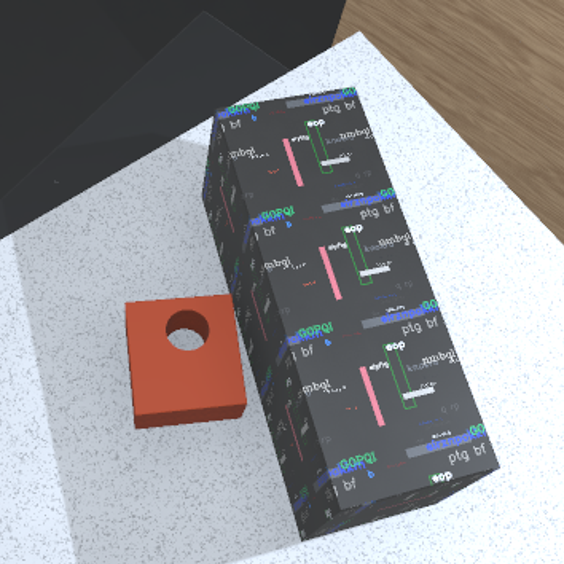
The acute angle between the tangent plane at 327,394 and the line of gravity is 90 degrees.
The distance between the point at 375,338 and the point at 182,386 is 0.111 meters.
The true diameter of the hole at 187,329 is 0.024 meters.
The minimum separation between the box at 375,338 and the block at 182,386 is 0.005 meters.
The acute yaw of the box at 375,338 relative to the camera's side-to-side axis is 73 degrees.
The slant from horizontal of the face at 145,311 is 0 degrees.
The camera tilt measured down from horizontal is 64 degrees.
